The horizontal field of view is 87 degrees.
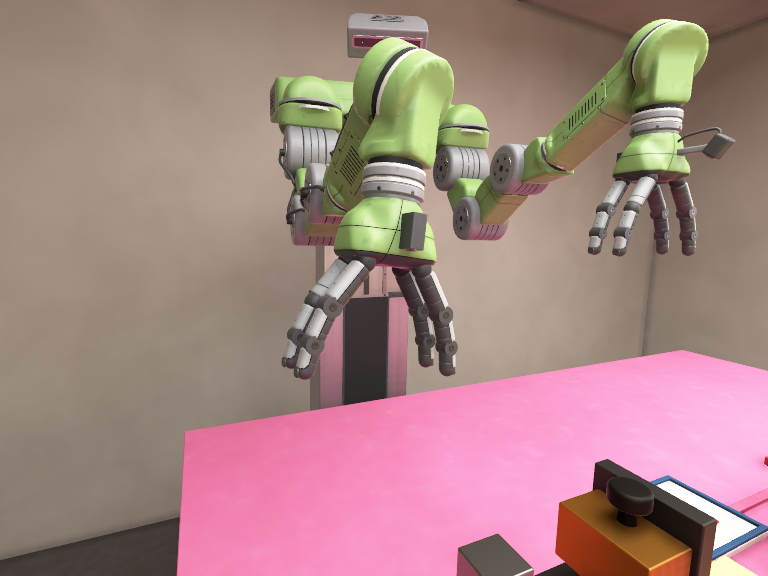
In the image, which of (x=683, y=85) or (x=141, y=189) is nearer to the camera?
(x=683, y=85)

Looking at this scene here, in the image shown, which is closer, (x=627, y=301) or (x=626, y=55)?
(x=626, y=55)

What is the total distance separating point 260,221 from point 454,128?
96.3 cm

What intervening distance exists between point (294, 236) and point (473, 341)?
1.599 metres

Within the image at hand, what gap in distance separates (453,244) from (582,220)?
36.29 inches

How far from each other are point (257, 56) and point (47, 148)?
2.616 feet

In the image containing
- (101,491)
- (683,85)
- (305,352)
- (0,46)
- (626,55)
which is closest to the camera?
(305,352)

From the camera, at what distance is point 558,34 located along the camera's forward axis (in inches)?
85.63

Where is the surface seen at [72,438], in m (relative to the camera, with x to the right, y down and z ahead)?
(-1.138, 0.550, 1.486)

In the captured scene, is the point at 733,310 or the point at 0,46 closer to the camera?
the point at 0,46

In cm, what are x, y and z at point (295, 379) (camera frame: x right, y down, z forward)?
(-39.4, 40.7, 181.0)

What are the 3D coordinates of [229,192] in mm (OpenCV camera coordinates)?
(-608, -376, 1601)

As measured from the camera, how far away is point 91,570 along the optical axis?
1.406 metres

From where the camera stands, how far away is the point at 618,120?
604mm

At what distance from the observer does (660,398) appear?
1.091 meters

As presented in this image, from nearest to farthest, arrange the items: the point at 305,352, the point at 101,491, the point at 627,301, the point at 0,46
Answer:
the point at 305,352
the point at 0,46
the point at 101,491
the point at 627,301

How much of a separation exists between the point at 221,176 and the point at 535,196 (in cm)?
161.7

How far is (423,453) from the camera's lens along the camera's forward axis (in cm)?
79.2

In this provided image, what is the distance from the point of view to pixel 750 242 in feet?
7.374

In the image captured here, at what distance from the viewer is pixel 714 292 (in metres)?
2.413

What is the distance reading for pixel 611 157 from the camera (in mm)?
2459

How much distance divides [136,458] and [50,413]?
340 mm

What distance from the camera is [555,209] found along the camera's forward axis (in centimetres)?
232.4
